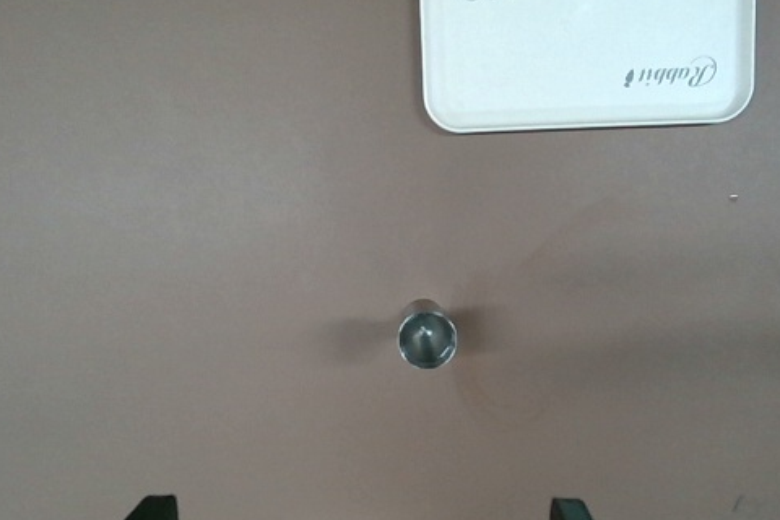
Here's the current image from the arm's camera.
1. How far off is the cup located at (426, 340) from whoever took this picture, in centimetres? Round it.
The depth is 51 cm.
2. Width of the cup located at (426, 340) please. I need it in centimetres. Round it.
Maybe 5 cm.
